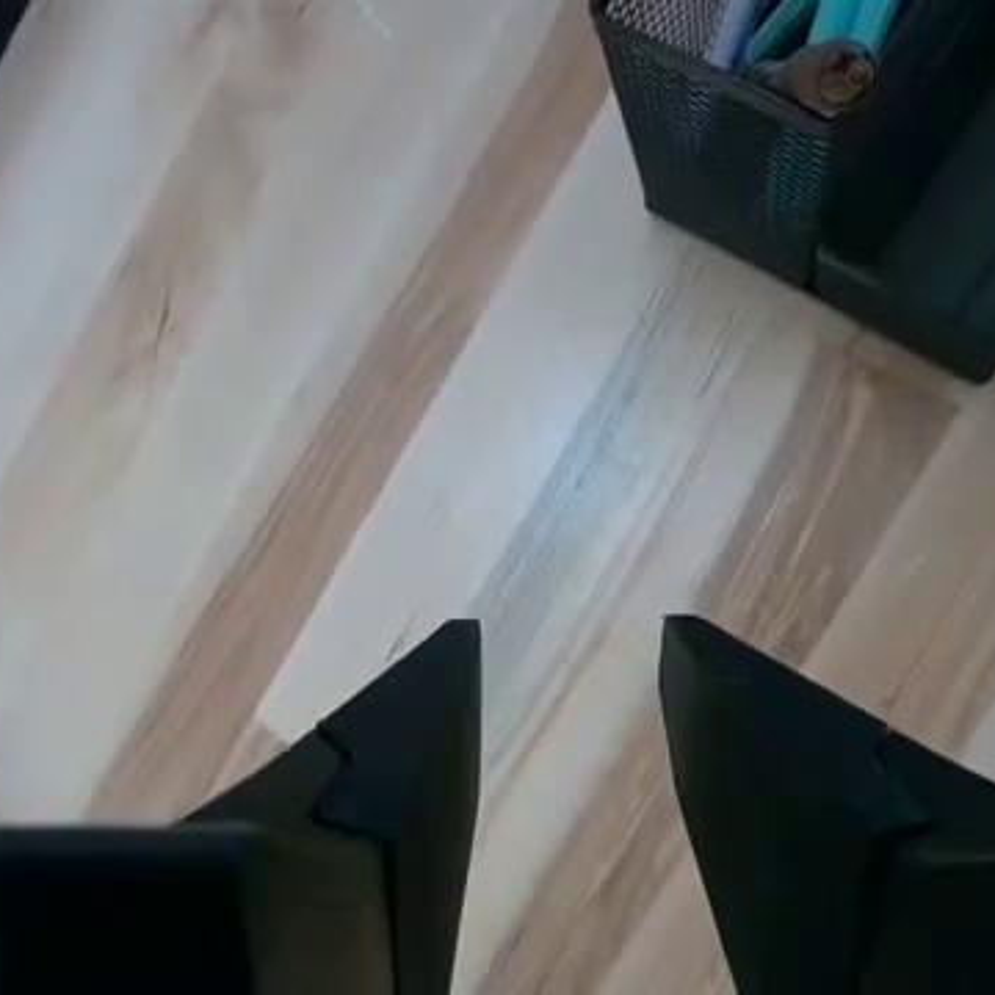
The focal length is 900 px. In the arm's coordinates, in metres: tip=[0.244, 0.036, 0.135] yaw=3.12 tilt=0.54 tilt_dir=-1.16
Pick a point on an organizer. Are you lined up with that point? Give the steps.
Organizer: at (905, 139)
Spot straight below the gripper: (663, 645)
Error right in the image: about 0.066 m
Error up in the image: about 0.125 m
Image right, in the arm's axes = (cos(yaw), sin(yaw)) = (cos(3.12), sin(3.12)) = (-1.000, 0.022)
Image up, in the arm's axes = (-sin(yaw), cos(yaw)) = (-0.022, -1.000)
Move = error right * image right + error up * image up = 0.066 * (-1.000, 0.022) + 0.125 * (-0.022, -1.000) = (-0.069, -0.124) m
New position = tip + move = (0.244, 0.036) + (-0.069, -0.124) = (0.175, -0.088) m
Distance to move = sqrt((-0.069)^2 + (-0.124)^2) = 0.142 m
Lined up (within 0.02 m)? 0.142 >= 0.02, so no
